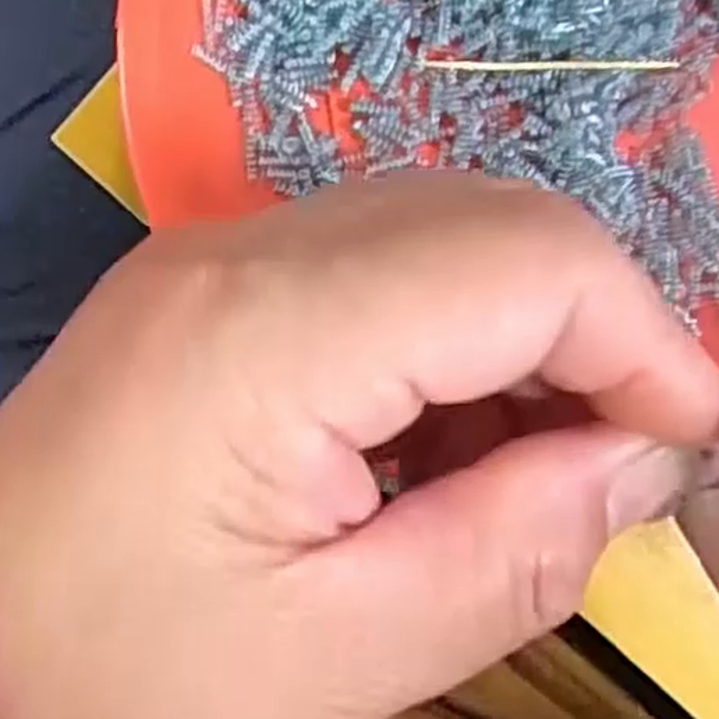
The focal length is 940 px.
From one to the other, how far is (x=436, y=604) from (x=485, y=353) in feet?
0.100

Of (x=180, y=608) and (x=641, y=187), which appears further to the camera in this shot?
(x=641, y=187)

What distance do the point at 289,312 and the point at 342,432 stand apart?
0.045 feet

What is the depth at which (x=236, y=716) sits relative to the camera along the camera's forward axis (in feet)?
0.342

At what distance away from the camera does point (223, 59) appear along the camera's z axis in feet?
0.692

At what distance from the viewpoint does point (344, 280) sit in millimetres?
96

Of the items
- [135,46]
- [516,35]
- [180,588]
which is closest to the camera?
[180,588]

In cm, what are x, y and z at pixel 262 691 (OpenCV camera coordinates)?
(-1.1, 3.7, 10.4)

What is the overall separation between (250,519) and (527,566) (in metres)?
0.034

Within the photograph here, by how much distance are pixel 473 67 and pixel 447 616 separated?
0.152m

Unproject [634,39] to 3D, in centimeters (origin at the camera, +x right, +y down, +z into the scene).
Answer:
(6.4, -7.4, 22.1)

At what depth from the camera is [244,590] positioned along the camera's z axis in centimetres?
10.0

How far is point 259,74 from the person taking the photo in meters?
0.215

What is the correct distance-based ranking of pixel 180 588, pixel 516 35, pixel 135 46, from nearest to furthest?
pixel 180 588 → pixel 135 46 → pixel 516 35

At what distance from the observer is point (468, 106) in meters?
0.226

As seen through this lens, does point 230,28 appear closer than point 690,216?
Yes

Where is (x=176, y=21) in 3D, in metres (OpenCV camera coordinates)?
(-0.040, -0.073, 0.203)

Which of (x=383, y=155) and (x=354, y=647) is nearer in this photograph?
(x=354, y=647)

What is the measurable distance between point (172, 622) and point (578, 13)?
6.90 inches

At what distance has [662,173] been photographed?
23.2cm

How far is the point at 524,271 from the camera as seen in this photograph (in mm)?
99

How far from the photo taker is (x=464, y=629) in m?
0.110

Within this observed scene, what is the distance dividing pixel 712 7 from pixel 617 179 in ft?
0.152
